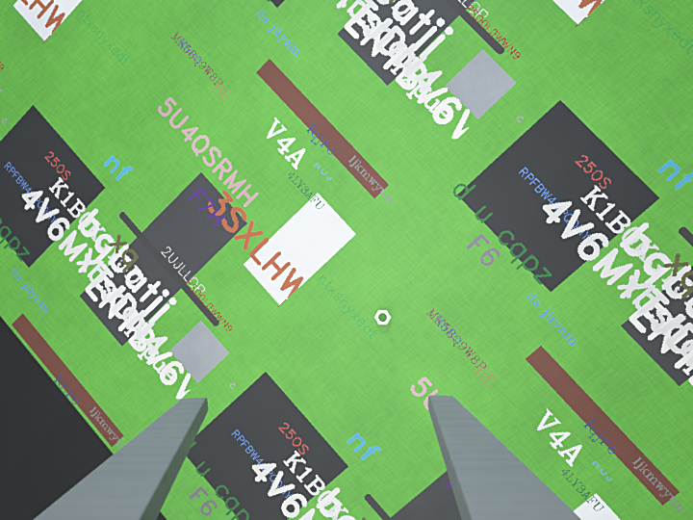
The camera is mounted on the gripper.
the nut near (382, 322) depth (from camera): 308 mm
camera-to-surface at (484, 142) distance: 302 mm
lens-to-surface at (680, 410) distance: 288 mm
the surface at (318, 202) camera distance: 318 mm
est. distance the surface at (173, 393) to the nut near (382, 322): 173 mm
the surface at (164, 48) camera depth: 333 mm
